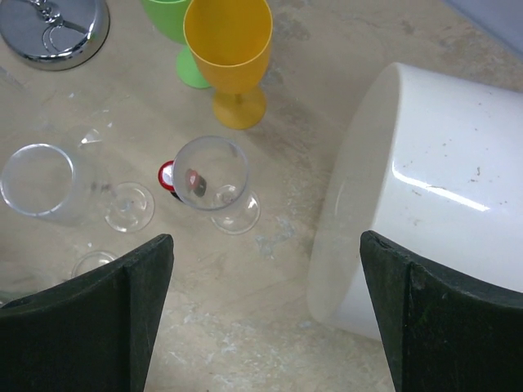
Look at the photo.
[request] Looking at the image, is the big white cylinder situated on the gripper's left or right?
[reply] right
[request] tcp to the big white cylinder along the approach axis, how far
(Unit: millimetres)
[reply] 44 millimeters
